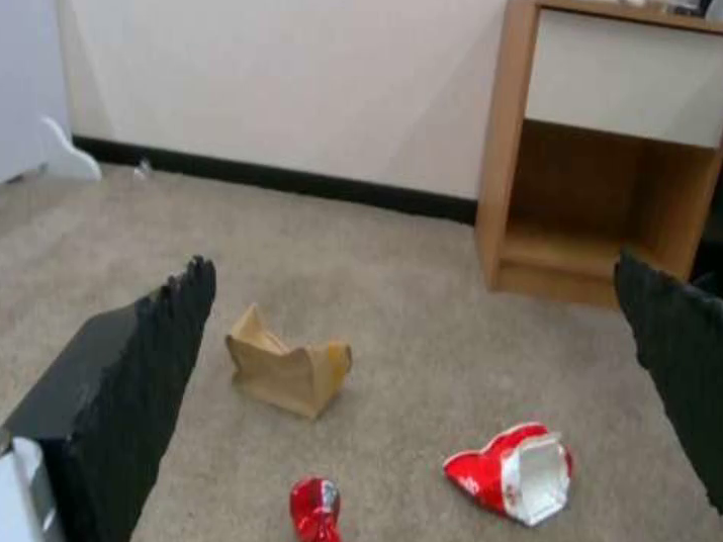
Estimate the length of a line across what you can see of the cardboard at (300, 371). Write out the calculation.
True span ≈ 17.0 cm
Opposite edges: (225, 340), (342, 388)
Apparent span = sqrt((342 - 225)^2 + (388 - 340)^2) = 126 px
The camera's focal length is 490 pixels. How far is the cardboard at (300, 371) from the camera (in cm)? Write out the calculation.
Distance from the camera = focal length * true span / apparent span = 490 * 17.0 / 126 = 66.1 cm
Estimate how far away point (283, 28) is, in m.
1.241
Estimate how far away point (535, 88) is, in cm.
92.3
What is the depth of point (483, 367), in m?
0.844
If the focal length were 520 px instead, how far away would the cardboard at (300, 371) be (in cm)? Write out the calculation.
Distance from the camera = focal length * true span / apparent span = 520 * 17.0 / 126 = 70.2 cm
